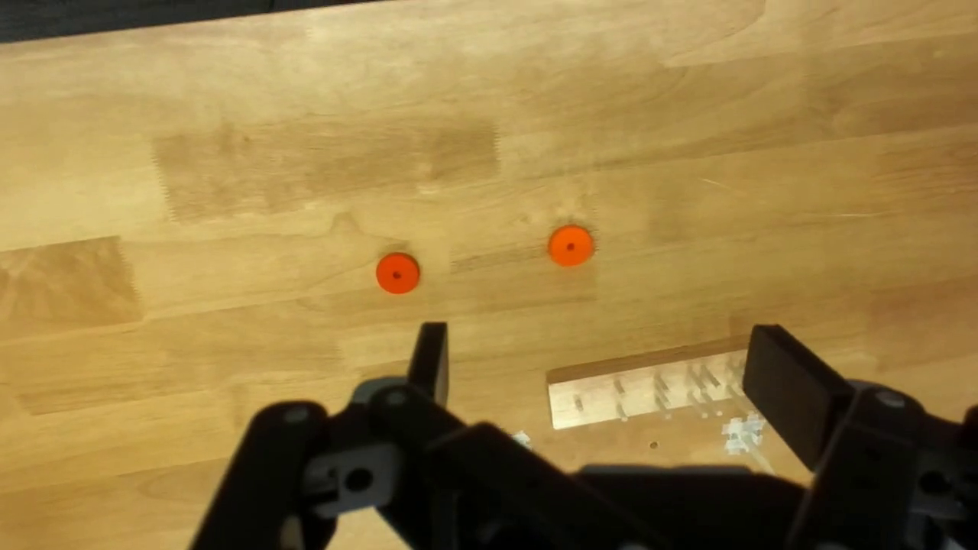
the orange disc seen at (399, 273) grip opening (millimeters):
37
distance from the orange disc seen at (399, 273) to the wooden board seen at (239, 153) (millimeters):
161
the wooden board seen at (239, 153) depth from viewpoint (millimeters):
455
